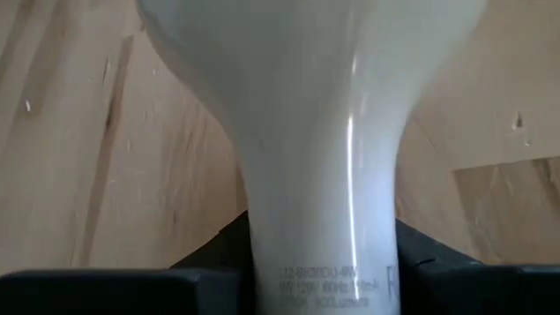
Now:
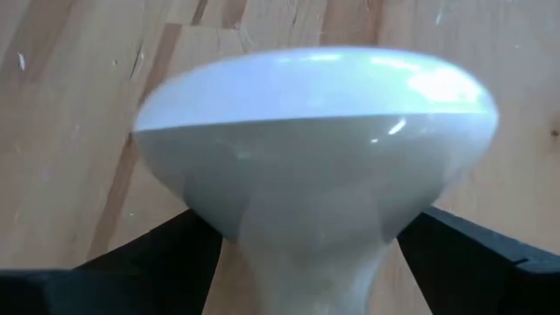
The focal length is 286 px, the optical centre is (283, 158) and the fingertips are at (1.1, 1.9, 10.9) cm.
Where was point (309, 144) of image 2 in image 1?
out of view
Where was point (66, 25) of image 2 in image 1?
[55, 68]
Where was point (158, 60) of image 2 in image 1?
[120, 65]
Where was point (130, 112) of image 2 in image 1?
[105, 107]
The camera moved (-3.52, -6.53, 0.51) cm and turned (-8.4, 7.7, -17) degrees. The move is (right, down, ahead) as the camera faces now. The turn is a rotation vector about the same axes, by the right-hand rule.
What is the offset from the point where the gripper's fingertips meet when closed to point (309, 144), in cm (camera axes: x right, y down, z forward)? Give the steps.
Same point in image 1: out of view, so can't triangulate
Depth: about 6.4 cm
Right of the camera = (x - centre x) * depth / focal length = (309 - 283) * 6.4 / 286 = 0.6 cm
Down from the camera = (y - centre y) * depth / focal length = (144 - 158) * 6.4 / 286 = -0.3 cm
Offset = (right, down, depth) - fingertips = (0.6, -0.3, 6.4) - (1.1, 1.9, 10.9) = (-0.5, -2.2, -4.5) cm
If I closed now, would that point be between the fingertips? no
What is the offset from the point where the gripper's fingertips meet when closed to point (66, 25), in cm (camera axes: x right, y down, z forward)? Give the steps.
Same point in image 1: (55, 68)
Lens distortion: small
Without the rotation = (55, 68) rotated by (8.4, -7.7, 17) degrees = (14, -81)
Disparity in y = -81 - 25 = -106 px
Pixels from centre = -81 - 158 = -239 px
Depth = (focal length * move down - pixels from centre * move ahead) / disparity = (286 * (-6.53) - (-239) * 0.51) / (-106) = (-1867.58 - (-121.89)) / (-106) = -1745.69 / (-106) = 16.5 cm
Right of the camera: about -12.7 cm
Down from the camera: about -7.8 cm
Offset = (right, down, depth) - fingertips = (-12.7, -7.8, 16.5) - (1.1, 1.9, 10.9) = (-13.8, -9.7, 5.6) cm
If I closed now, would that point be between the fingertips? no
